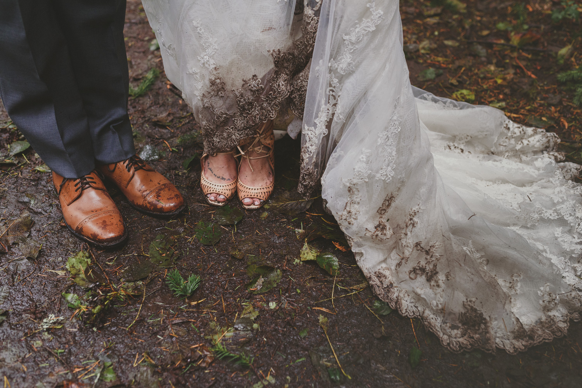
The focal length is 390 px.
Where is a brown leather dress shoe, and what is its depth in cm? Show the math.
Pixel: (144, 187)
Endpoints: (106, 164), (181, 210)
Size in the image = √((181 − 106)² + (210 − 164)²) = 88 px
Real size ≈ 22.2 cm
Distance = focal length × real size / size in the image = 390 × 22.2 / 88 = 98.4 cm
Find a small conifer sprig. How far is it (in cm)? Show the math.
Pixel: (231, 356)
Endpoints: (212, 347), (251, 363)
Size in the image = √((251 − 212)² + (363 − 347)²) = 42 px
Real size ≈ 8.3 cm
Distance = focal length × real size / size in the image = 390 × 8.3 / 42 = 77.1 cm
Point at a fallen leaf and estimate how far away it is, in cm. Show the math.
Pixel: (288, 203)
Endpoints: (263, 206), (312, 202)
Size in the image = √((312 − 263)² + (206 − 202)²) = 49 px
Real size ≈ 13.1 cm
Distance = focal length × real size / size in the image = 390 × 13.1 / 49 = 104.3 cm
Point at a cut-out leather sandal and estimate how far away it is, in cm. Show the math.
Pixel: (259, 149)
Endpoints: (250, 208), (267, 121)
Size in the image = √((267 − 250)² + (208 − 121)²) = 89 px
Real size ≈ 23.2 cm
Distance = focal length × real size / size in the image = 390 × 23.2 / 89 = 101.7 cm
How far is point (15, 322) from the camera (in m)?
0.796
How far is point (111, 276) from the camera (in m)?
0.878
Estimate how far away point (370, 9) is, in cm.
74.5
